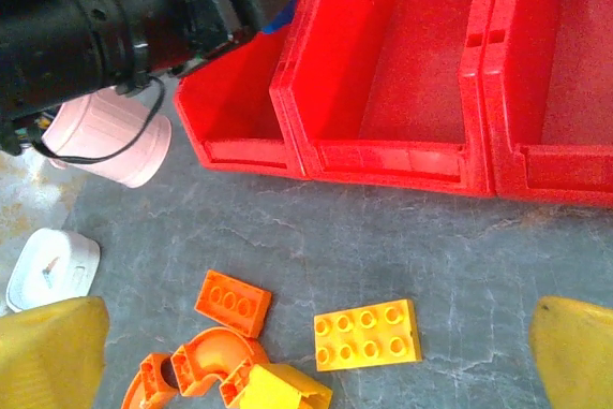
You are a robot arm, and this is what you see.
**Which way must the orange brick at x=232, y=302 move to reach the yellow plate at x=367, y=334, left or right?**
Right

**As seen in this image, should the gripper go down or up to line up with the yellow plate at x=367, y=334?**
Down

